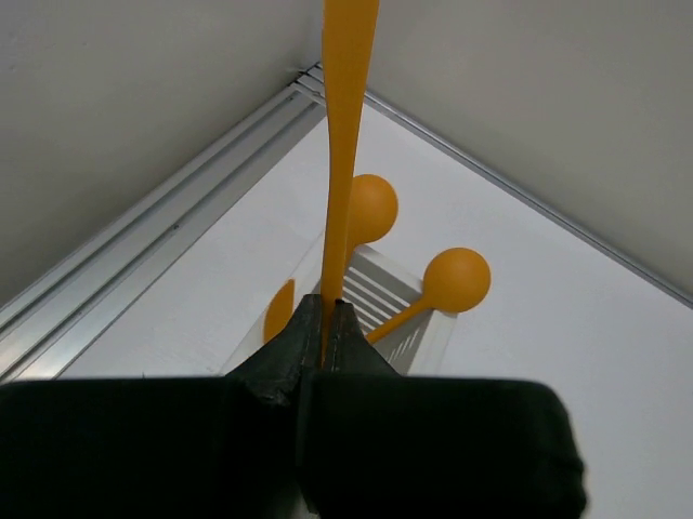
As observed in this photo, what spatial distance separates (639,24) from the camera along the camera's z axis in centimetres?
44.5

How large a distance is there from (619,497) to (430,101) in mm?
524

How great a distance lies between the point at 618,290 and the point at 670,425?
0.172 meters

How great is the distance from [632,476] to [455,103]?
1.610ft

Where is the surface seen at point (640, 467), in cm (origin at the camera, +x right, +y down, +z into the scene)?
(29.1, 20.2, 41.6)

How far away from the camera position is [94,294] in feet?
1.127

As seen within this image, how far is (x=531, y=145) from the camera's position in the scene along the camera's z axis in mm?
589

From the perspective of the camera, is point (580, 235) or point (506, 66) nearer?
point (506, 66)

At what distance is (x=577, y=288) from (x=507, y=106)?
0.256 meters

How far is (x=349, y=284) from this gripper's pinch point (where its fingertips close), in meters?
0.150

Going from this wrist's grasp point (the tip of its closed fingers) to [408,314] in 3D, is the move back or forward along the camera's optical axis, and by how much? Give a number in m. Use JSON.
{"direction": "forward", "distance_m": 0.130}

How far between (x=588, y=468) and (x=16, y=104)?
0.547 meters

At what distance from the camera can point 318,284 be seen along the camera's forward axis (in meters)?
0.257

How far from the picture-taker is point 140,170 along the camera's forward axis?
42.9 centimetres

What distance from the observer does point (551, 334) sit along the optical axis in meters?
0.474

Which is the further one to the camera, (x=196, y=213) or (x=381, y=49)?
(x=381, y=49)

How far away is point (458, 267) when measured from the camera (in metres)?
0.263

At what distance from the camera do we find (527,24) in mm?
492

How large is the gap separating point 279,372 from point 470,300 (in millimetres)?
200

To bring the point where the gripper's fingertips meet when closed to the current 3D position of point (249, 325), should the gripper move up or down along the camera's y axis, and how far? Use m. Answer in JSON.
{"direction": "down", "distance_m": 0.037}

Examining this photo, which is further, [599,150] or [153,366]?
[599,150]

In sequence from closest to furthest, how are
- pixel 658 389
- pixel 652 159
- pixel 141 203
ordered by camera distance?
pixel 141 203 → pixel 658 389 → pixel 652 159

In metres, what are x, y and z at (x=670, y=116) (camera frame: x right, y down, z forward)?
(0.376, -0.171, 0.487)

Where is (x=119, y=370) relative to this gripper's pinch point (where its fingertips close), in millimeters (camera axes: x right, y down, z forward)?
(-163, 63, 166)

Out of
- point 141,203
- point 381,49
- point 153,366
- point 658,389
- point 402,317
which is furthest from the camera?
point 381,49

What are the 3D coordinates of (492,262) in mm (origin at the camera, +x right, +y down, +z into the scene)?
(174, -2, 507)

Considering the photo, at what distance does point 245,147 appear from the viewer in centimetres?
48.7
